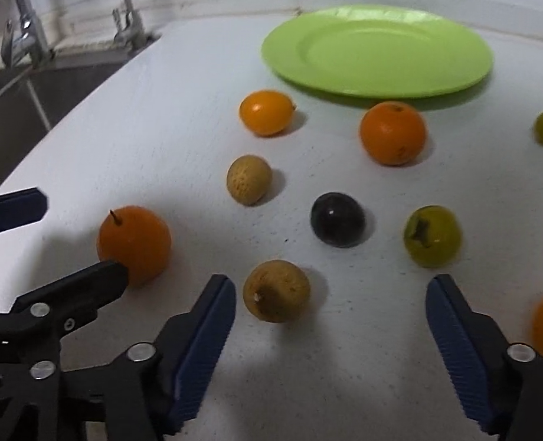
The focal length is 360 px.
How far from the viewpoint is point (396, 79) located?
271 millimetres

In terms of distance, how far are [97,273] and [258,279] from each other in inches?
2.60

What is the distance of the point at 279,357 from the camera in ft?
0.492

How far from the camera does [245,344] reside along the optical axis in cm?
15.7

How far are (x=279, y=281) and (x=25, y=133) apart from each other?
1.226 feet

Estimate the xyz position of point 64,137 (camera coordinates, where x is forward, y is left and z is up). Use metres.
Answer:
(0.302, 0.201, 0.071)

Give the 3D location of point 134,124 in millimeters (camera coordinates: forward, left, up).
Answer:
(294, 121, 80)

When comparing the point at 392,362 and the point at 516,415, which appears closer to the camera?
the point at 516,415

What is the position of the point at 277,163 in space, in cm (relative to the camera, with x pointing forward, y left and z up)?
(23.1, -0.4, 3.6)

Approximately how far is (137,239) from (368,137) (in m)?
0.140

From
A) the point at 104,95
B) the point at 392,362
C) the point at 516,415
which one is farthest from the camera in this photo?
the point at 104,95

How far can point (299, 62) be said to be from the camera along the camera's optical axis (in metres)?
0.301

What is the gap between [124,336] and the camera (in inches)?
6.54

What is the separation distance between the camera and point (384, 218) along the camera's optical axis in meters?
0.189

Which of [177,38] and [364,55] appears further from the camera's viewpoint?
[177,38]

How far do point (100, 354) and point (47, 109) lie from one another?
35.5 centimetres

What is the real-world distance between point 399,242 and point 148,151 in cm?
19.0

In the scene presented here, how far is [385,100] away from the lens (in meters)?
0.262

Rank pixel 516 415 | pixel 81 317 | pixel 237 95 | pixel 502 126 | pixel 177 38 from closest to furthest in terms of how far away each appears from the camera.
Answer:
pixel 516 415
pixel 81 317
pixel 502 126
pixel 237 95
pixel 177 38

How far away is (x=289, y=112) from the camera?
23.8 centimetres

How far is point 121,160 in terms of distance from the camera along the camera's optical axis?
0.262 meters
